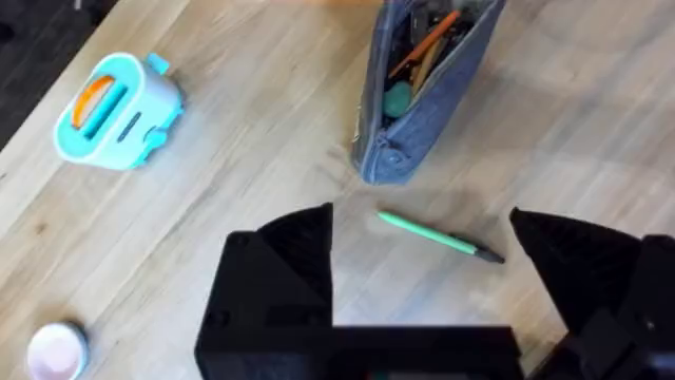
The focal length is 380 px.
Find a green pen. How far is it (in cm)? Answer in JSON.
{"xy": [438, 236], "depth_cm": 43.6}
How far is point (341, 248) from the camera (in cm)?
46.0
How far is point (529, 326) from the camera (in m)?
0.42
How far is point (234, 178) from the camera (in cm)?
48.8
